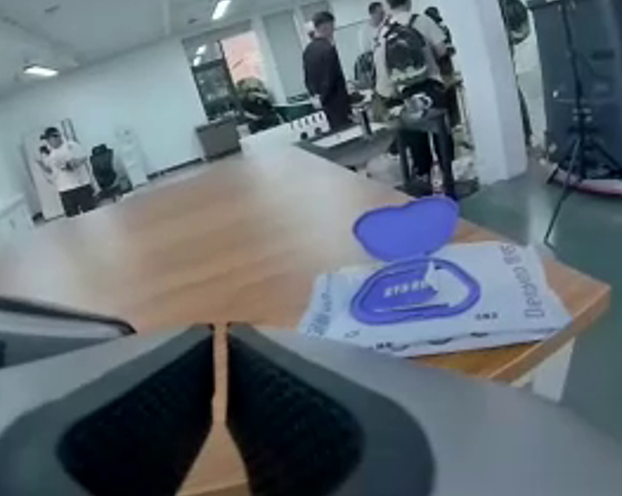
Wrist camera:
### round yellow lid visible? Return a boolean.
false

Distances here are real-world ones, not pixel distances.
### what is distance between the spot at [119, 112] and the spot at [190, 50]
1.39 meters

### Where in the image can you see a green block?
can't see any green block

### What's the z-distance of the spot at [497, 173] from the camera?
2.21 meters

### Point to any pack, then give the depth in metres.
[441, 298], 0.32 meters

